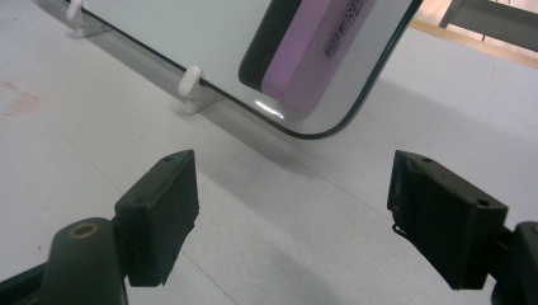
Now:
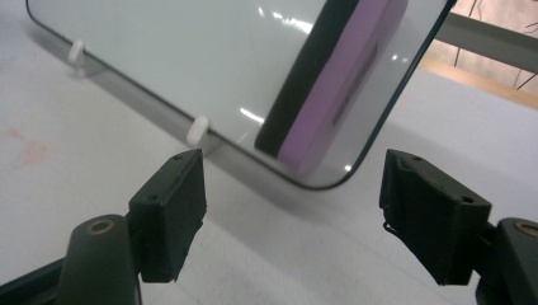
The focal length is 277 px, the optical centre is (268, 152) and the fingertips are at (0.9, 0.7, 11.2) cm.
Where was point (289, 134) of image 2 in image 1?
[274, 58]
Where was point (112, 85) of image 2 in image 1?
[110, 46]
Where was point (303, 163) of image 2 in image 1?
[290, 95]
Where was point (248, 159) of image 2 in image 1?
[243, 115]
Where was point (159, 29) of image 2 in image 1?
out of view
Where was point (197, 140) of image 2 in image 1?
[188, 90]
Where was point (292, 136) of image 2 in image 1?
[277, 61]
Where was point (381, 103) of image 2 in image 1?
[377, 50]
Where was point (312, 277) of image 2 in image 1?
[303, 228]
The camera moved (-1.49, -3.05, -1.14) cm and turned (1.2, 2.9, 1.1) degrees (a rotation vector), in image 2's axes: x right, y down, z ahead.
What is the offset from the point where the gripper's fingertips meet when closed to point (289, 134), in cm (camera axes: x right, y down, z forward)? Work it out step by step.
In image 1: (274, 58)
Lens distortion: small
Corrected for the turn = (274, 58) rotated by (-1.2, -2.9, -1.1) degrees = (258, 64)
Shift in y = 64 - 134 = -70 px
Pixels from centre = 64 - 152 = -88 px
Depth = (focal length × move down - pixels from centre × move ahead) / shift = (277 × (-3.05) - (-88) × (-1.14)) / (-70) = (-844.85 - 100.32) / (-70) = -945.17 / (-70) = 13.5 cm
Right of the camera = (x - centre x) × depth / focal length = (289 - 268) × 13.5 / 277 = 1.0 cm
Down from the camera = (y - centre y) × depth / focal length = (134 - 152) × 13.5 / 277 = -0.9 cm
From the fingertips = (right, down, depth) - fingertips = (1.0, -0.9, 13.5) - (0.9, 0.7, 11.2) = (0.1, -1.6, 2.3) cm
Would closing now pinch that exact spot? no
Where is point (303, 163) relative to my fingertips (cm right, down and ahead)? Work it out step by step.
In image 1: (290, 95)
Lens distortion: small
Corrected for the turn = (290, 95) rotated by (-1.2, -2.9, -1.1) degrees = (275, 101)
Shift in y = 101 - 163 = -62 px
Pixels from centre = 101 - 152 = -51 px
Depth = (focal length × move down - pixels from centre × move ahead) / shift = (277 × (-3.05) - (-51) × (-1.14)) / (-62) = (-844.85 - 58.14) / (-62) = -902.99 / (-62) = 14.6 cm
Right of the camera = (x - centre x) × depth / focal length = (303 - 268) × 14.6 / 277 = 1.8 cm
Down from the camera = (y - centre y) × depth / focal length = (163 - 152) × 14.6 / 277 = 0.6 cm
From the fingertips = (right, down, depth) - fingertips = (1.8, 0.6, 14.6) - (0.9, 0.7, 11.2) = (0.9, -0.1, 3.4) cm
Would closing now pinch that exact spot? no
